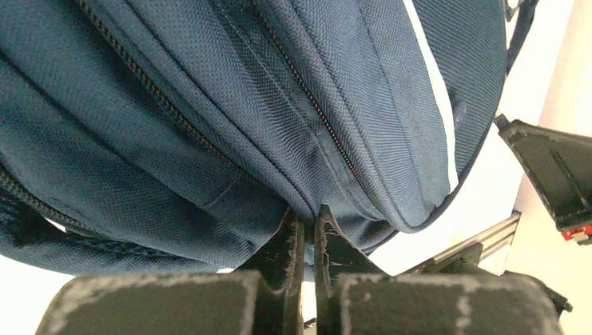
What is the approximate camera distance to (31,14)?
91mm

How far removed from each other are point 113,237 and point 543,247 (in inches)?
33.37

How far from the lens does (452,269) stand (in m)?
0.530

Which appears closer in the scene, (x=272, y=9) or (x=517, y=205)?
(x=272, y=9)

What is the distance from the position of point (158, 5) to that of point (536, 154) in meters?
0.283

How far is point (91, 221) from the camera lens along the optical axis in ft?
0.386

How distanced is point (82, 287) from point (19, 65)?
0.092 m

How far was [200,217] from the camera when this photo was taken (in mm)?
134

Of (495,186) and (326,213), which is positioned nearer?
(326,213)

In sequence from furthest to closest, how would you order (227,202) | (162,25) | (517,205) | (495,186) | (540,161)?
1. (517,205)
2. (495,186)
3. (540,161)
4. (227,202)
5. (162,25)

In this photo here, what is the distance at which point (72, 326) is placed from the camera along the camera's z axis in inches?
1.27

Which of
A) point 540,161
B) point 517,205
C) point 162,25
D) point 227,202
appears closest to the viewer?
point 162,25

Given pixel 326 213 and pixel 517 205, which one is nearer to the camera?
pixel 326 213

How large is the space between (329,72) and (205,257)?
3.38 inches

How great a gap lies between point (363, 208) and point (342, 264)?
2.72 inches

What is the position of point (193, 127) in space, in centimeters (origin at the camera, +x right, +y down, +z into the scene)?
(-3.3, -1.3, 11.3)

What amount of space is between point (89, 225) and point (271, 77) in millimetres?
79

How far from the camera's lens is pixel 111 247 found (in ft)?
0.429

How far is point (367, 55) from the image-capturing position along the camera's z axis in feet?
0.358

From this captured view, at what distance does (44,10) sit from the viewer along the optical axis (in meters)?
0.092

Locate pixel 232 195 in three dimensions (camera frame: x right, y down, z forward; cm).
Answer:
(-2.4, 1.1, 13.1)

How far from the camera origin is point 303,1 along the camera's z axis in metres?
0.089

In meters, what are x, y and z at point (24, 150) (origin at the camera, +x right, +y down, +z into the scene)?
(-0.079, -0.005, 0.103)
